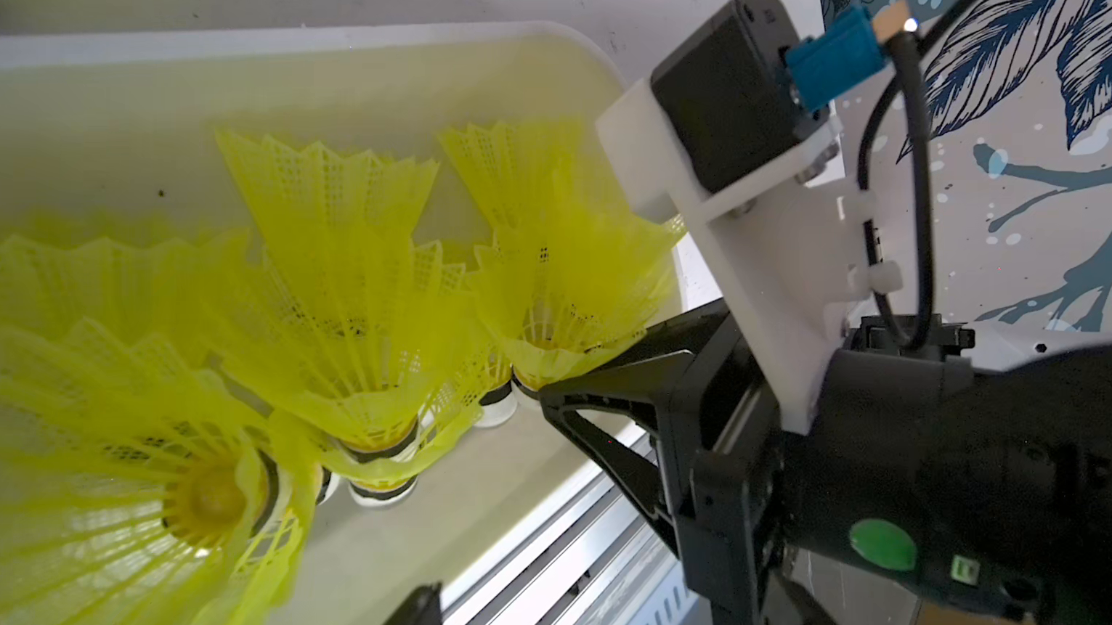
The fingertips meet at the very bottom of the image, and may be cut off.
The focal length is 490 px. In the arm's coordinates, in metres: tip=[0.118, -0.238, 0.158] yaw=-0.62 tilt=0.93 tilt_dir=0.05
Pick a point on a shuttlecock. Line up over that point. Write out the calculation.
Shuttlecock: at (38, 492)
Where the gripper would land: (364, 485)
Error right in the picture ≈ -0.080 m
Error up in the picture ≈ 0.016 m
Picture right, in the arm's axes = (cos(yaw), sin(yaw)) = (cos(-0.62), sin(-0.62)) = (0.814, -0.581)
Picture up, in the arm's axes = (-sin(yaw), cos(yaw)) = (0.581, 0.814)
Move = error right * picture right + error up * picture up = -0.080 * (0.814, -0.581) + 0.016 * (0.581, 0.814) = (-0.056, 0.060) m
Target = tip + move = (0.118, -0.238) + (-0.056, 0.060) = (0.062, -0.178) m
Distance to move = sqrt((-0.056)^2 + 0.060^2) = 0.082 m
Lined up before the move (within 0.02 m)? 0.082 >= 0.02, so no
